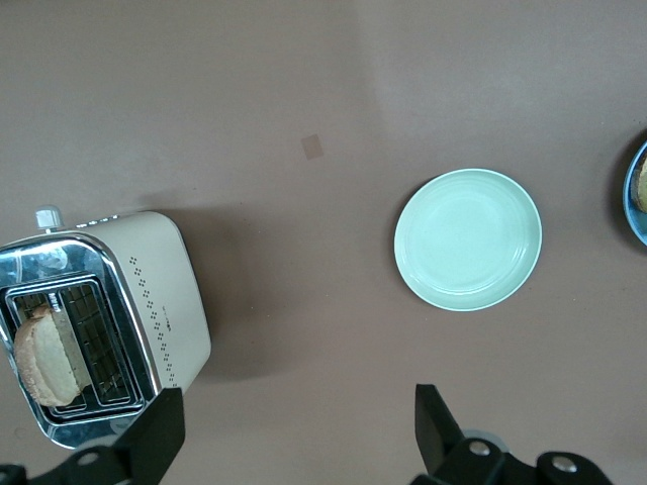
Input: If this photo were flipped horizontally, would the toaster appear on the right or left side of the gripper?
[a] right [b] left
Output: a
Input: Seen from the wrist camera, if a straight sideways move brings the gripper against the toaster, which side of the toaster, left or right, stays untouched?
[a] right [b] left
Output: b
